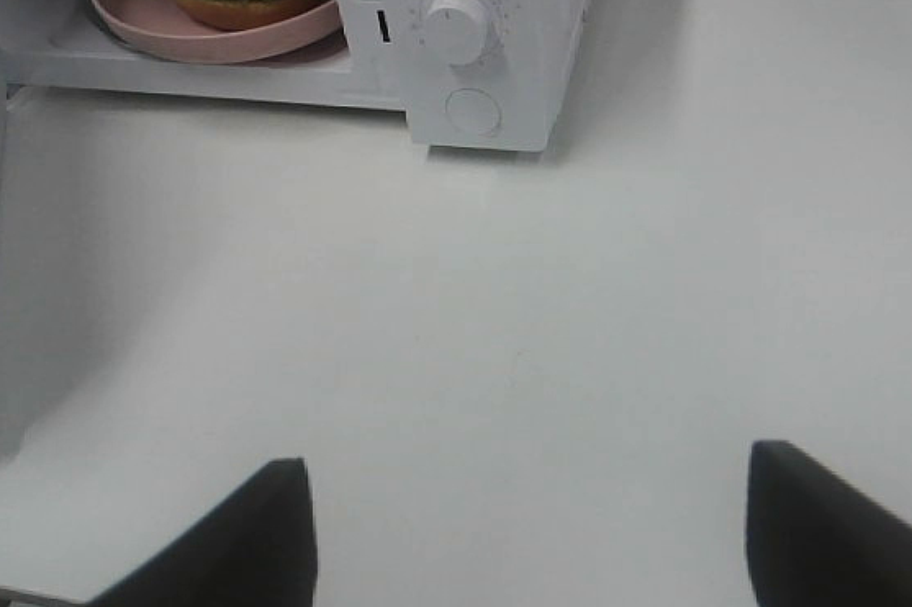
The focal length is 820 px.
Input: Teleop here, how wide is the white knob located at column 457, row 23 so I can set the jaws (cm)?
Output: approx. 3.8 cm
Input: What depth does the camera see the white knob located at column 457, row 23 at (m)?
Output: approx. 0.450 m
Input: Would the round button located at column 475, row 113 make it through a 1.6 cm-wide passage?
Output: no
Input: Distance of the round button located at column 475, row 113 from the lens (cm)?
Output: approx. 51.3 cm
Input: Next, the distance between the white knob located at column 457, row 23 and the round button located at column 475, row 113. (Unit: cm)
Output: approx. 7.2 cm
